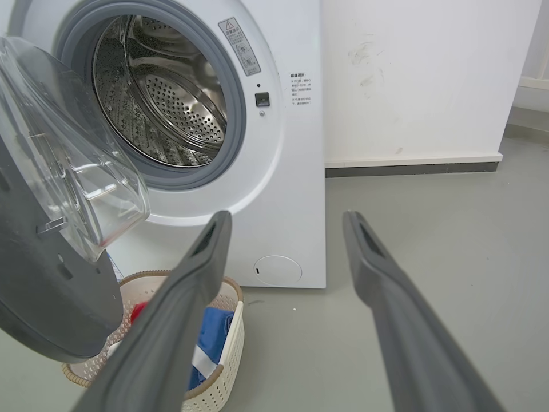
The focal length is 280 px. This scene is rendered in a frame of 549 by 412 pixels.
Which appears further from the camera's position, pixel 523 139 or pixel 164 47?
pixel 523 139

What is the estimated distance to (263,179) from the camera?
537mm

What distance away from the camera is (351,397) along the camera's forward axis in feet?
1.693

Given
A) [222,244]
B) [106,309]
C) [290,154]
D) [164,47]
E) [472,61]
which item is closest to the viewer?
[222,244]

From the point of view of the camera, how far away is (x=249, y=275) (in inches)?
27.12

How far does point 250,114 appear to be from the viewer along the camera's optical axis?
476mm

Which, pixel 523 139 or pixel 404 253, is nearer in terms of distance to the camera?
pixel 404 253

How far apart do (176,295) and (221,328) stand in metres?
0.501

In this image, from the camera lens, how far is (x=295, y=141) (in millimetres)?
470

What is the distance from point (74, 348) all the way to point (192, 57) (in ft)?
2.508

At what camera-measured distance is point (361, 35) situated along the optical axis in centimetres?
87.1

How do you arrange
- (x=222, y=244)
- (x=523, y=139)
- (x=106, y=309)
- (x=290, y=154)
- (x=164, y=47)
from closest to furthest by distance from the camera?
1. (x=222, y=244)
2. (x=106, y=309)
3. (x=290, y=154)
4. (x=164, y=47)
5. (x=523, y=139)

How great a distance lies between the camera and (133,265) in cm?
72.7

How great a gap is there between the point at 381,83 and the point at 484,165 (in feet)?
1.764

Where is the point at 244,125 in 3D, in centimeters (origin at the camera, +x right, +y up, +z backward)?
(-5.3, 14.1, -49.3)

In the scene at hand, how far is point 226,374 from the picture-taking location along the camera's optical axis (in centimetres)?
47.1

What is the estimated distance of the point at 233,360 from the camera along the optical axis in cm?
48.9

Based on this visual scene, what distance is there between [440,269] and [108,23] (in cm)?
88.7

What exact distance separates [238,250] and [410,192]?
0.713m

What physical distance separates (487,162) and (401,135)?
36.2 centimetres

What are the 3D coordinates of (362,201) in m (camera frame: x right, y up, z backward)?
(0.319, 0.017, -1.018)

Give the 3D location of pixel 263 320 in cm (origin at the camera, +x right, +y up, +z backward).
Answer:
(-2.7, -27.0, -67.0)

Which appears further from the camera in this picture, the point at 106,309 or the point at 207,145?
the point at 207,145
